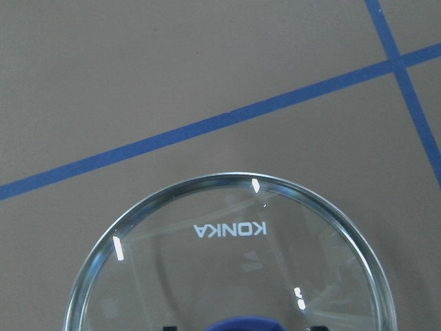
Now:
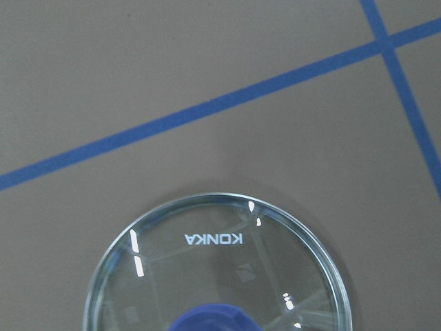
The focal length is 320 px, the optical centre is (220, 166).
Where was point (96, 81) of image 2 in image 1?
[123, 91]
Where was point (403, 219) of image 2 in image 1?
[412, 230]
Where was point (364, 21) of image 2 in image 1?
[378, 41]
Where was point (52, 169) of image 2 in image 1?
[79, 173]
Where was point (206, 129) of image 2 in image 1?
[226, 139]
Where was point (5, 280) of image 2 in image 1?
[30, 278]
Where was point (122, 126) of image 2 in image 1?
[147, 134]
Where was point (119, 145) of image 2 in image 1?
[143, 152]
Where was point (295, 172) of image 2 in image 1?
[310, 182]
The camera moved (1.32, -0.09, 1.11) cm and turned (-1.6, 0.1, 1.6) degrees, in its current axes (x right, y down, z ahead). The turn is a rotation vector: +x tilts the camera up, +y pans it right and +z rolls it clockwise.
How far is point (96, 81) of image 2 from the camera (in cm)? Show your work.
In image 1: (123, 91)
Lens distortion: small
Without the rotation = (123, 91) rotated by (1.6, -0.1, -1.6) degrees = (120, 84)
Shift in x = 120 − 96 = 24 px
Pixels from centre = 120 − 220 = -100 px
Depth = (focal length × move right − pixels from centre × move ahead) / shift = (320 × 1.32 − (-100) × 1.11) / 24 = (422.4 − (-111)) / 24 = 533.4 / 24 = 22.2 cm
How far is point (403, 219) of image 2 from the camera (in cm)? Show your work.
In image 1: (412, 230)
Lens distortion: small
Without the rotation = (412, 230) rotated by (1.6, -0.1, -1.6) degrees = (412, 215)
Shift in x = 412 − 403 = 9 px, too small to triangulate
Estimated depth ≈ 22.1 cm
